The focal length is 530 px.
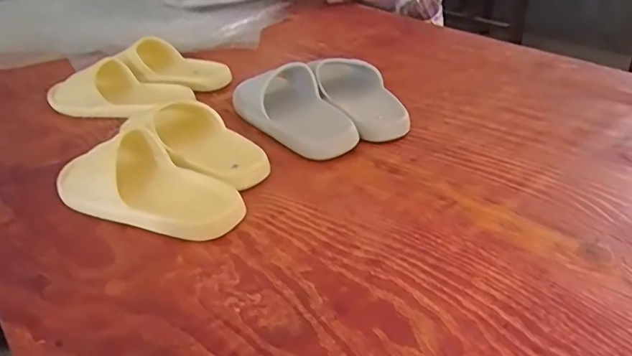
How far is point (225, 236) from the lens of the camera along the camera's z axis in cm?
54.8

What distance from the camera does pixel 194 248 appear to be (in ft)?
1.764

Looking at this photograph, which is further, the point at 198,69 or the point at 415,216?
the point at 198,69

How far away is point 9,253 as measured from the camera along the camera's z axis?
54.6 centimetres

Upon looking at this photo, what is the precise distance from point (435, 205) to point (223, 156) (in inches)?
10.53

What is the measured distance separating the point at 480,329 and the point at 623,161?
0.347 meters

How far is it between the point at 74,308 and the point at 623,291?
47.9cm

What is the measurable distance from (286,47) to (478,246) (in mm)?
696

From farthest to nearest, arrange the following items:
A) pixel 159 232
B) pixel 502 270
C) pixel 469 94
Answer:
pixel 469 94 > pixel 159 232 > pixel 502 270

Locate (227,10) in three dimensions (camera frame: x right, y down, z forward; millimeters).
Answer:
(-203, -383, 1209)

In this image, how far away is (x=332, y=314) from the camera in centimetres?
45.2

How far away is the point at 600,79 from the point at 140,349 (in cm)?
78.3

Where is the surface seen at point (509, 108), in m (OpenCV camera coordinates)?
(0.283, -0.102, 0.774)

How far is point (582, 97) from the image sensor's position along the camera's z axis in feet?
2.615

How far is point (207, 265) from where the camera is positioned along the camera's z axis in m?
0.514

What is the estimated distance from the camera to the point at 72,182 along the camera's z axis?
0.630 metres

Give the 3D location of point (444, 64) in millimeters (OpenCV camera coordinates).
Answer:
(229, -201, 940)

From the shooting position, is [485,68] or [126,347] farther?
[485,68]

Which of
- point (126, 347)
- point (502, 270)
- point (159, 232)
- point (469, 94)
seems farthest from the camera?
point (469, 94)

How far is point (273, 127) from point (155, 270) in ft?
0.903

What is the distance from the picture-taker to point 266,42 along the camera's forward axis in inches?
42.85

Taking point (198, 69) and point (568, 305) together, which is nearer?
point (568, 305)

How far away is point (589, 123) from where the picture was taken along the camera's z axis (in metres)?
0.733
